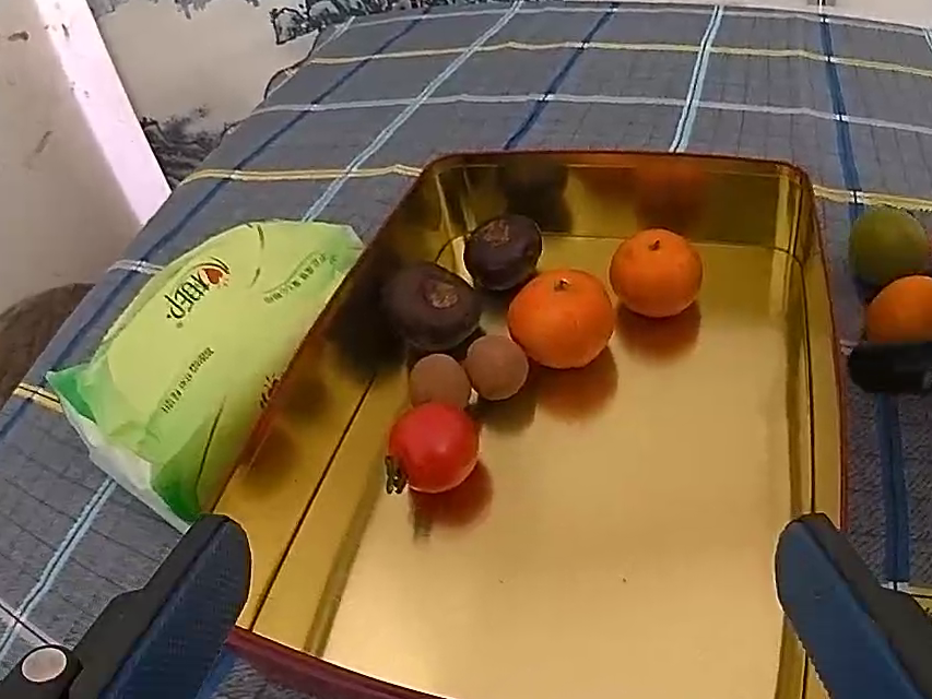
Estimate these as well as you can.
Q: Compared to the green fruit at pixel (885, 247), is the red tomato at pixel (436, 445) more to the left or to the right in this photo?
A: left
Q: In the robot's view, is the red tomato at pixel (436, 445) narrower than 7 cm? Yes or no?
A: yes
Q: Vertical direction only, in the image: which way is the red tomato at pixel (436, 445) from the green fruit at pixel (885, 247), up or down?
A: down
